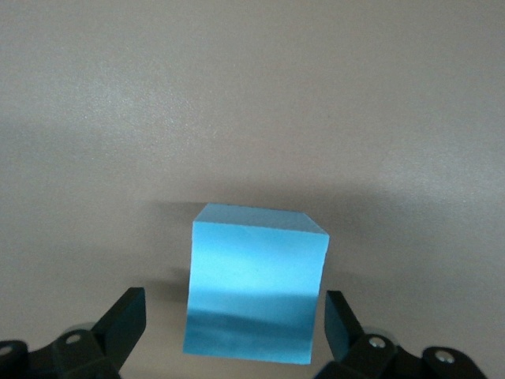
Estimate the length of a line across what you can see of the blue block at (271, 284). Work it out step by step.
Actual span ~ 5.5 cm
Endpoints: (190, 277), (318, 289)
Span in the image = sqrt((318 - 190)**2 + (289 - 277)**2) = 129 px
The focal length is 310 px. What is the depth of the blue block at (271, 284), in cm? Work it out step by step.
Distance from the camera = focal length * actual span / span in the image = 310 * 5.5 / 129 = 13.2 cm
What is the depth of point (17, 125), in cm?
17.9
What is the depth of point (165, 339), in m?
0.194
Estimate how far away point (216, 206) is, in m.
0.177
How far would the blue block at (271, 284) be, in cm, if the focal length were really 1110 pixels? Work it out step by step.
Distance from the camera = focal length * actual span / span in the image = 1110 * 5.5 / 129 = 47.3 cm
